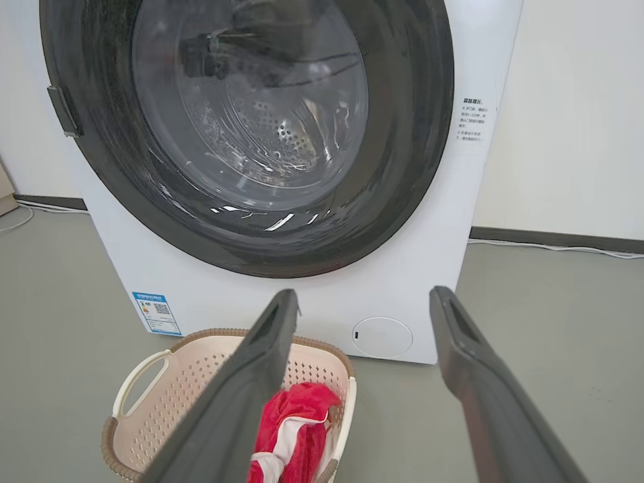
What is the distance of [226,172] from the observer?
1.756 feet

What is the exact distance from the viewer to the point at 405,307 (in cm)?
56.9

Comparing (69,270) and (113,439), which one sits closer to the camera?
(113,439)

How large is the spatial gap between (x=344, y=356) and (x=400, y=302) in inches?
5.84

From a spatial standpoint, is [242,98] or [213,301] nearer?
[242,98]

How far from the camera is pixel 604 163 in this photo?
0.905m

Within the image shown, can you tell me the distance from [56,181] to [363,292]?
136.0 centimetres

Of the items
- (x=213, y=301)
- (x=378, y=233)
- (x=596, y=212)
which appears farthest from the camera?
(x=596, y=212)

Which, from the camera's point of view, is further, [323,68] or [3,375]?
[3,375]

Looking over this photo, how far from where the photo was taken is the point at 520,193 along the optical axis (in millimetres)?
1013

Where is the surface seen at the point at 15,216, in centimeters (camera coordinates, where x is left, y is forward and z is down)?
(118.7, 137.7, -9.5)

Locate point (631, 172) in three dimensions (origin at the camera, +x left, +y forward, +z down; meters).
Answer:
(-0.927, 0.898, -0.212)

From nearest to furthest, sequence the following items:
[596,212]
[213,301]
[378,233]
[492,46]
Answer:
[492,46] < [378,233] < [213,301] < [596,212]

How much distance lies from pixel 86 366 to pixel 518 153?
3.996 ft

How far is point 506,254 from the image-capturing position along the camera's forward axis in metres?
0.998

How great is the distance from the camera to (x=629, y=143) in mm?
861

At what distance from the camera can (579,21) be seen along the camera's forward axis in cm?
75.9

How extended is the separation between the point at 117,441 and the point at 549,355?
2.548 ft

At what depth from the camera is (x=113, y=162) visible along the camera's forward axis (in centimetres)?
50.6

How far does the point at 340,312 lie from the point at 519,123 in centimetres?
76.7

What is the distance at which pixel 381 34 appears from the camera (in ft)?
1.196

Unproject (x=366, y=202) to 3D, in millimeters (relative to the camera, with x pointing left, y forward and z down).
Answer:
(-62, 467, -54)

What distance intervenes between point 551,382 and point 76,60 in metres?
0.908
